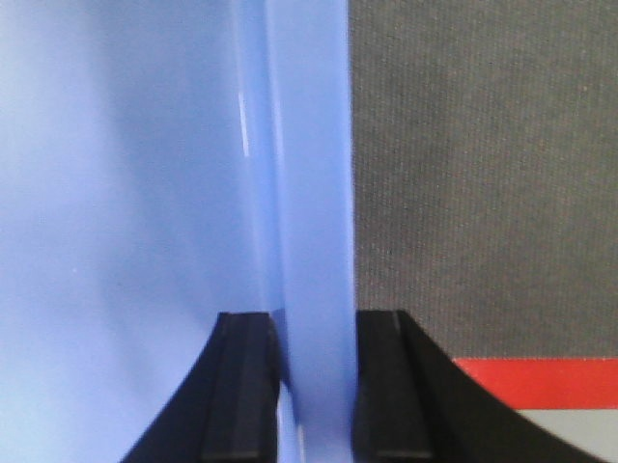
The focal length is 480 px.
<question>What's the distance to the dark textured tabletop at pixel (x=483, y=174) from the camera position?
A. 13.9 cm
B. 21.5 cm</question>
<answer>B. 21.5 cm</answer>
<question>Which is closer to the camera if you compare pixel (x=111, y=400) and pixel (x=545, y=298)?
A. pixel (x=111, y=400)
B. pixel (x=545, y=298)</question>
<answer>A. pixel (x=111, y=400)</answer>
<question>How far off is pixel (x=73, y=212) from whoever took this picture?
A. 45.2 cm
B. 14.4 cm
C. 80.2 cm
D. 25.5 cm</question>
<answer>B. 14.4 cm</answer>
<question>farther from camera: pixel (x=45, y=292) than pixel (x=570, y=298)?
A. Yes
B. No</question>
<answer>B. No</answer>
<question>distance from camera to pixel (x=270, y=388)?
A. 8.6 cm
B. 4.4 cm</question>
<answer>A. 8.6 cm</answer>
